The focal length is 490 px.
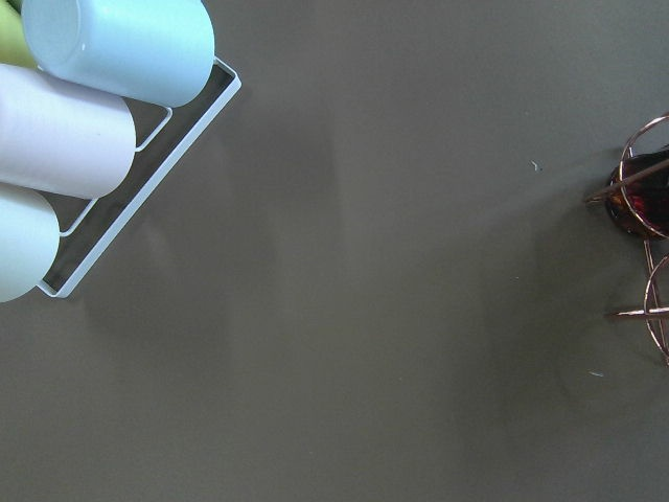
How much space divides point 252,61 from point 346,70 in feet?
0.259

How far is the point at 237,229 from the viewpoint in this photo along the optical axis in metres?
0.387

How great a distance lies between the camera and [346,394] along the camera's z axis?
0.366 m

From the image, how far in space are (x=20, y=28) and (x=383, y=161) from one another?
0.859 feet

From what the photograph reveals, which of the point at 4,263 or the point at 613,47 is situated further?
the point at 613,47

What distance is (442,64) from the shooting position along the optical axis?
399 millimetres

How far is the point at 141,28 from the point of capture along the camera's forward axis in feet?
0.851

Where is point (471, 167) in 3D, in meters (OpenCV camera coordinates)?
(0.109, -0.068, 0.386)

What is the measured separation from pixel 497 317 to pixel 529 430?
85 mm

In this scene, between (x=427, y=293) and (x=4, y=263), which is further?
(x=427, y=293)

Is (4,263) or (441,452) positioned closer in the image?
(4,263)

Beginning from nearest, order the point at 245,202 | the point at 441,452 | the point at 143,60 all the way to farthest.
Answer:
the point at 143,60 < the point at 441,452 < the point at 245,202

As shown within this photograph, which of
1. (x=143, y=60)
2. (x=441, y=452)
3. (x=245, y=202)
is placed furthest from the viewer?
(x=245, y=202)

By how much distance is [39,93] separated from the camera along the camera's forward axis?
0.826ft

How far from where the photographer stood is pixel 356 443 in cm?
36.1

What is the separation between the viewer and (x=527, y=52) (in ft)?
1.303

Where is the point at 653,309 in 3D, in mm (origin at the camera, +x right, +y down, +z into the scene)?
(241, 42, 366)

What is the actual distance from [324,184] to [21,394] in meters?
0.287

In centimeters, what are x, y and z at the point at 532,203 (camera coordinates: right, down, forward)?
(15.4, -3.9, 38.0)

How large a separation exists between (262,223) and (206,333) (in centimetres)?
9.6

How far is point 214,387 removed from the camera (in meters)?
0.370

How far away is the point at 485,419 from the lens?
0.360 m

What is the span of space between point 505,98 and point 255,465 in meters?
0.346
